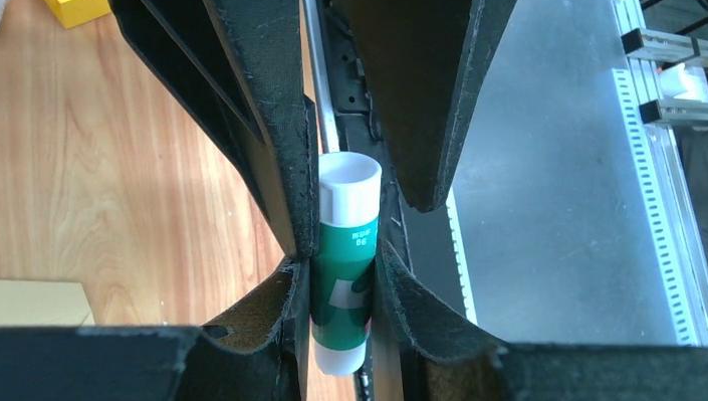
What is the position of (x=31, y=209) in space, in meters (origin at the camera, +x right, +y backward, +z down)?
(-0.206, -0.271, 0.006)

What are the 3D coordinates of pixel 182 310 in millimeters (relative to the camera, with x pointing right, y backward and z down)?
(-121, -303, 77)

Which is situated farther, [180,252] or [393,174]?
[393,174]

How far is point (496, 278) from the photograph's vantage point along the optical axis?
44.2 cm

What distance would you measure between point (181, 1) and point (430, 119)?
66mm

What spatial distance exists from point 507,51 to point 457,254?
26.0 centimetres

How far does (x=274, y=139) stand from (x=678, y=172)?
29.90 inches

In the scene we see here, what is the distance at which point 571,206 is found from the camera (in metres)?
0.52

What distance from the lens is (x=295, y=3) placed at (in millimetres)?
72

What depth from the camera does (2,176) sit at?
26.7 cm

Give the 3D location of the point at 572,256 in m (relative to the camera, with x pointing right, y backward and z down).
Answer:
(0.253, -0.504, 0.065)

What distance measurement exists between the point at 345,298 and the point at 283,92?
0.07m

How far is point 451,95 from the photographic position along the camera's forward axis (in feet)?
0.35

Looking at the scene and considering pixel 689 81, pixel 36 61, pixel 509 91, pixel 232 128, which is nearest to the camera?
pixel 232 128

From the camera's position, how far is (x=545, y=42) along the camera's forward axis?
0.55m

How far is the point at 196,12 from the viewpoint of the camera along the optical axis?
91mm

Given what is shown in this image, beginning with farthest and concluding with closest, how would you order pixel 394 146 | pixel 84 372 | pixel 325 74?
pixel 325 74, pixel 394 146, pixel 84 372

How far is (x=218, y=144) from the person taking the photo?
11.5 cm

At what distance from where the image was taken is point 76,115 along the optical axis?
293mm

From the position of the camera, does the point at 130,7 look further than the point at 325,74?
No

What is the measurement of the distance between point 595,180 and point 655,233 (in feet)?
0.44

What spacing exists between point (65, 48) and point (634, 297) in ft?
2.12
